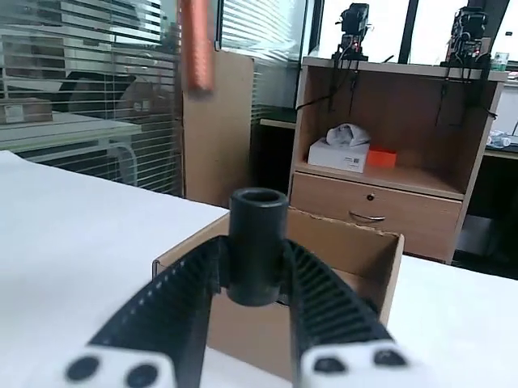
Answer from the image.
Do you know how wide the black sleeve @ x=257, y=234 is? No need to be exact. 0.02 meters.
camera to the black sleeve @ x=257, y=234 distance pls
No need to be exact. 0.12 meters.
